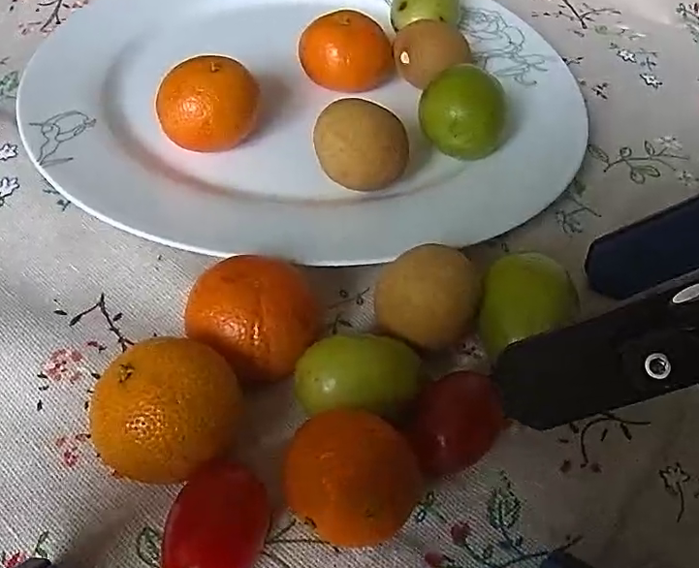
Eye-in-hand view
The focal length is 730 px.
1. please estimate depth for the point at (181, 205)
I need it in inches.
8.0 inches
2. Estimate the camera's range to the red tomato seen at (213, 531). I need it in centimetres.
13.6 centimetres
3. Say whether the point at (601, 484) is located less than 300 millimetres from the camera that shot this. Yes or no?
Yes
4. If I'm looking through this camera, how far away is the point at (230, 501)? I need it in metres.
0.140 metres
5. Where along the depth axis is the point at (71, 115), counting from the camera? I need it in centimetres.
22.8 centimetres
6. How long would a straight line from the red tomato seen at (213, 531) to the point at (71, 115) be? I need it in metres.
0.157 metres
